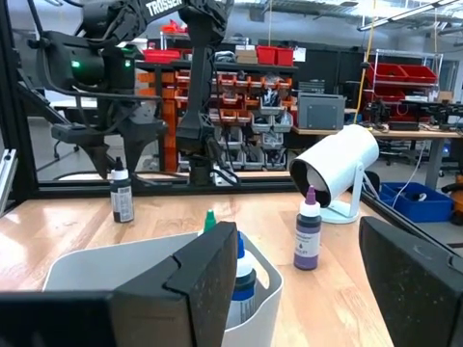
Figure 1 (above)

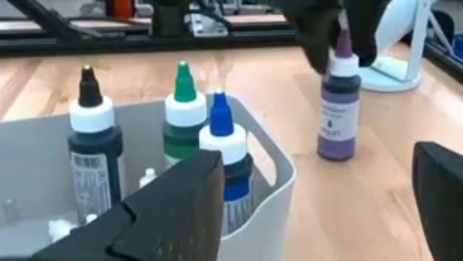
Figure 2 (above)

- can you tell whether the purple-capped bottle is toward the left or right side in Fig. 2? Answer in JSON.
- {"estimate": "right"}
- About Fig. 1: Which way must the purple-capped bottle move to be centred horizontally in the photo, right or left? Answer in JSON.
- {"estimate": "left"}
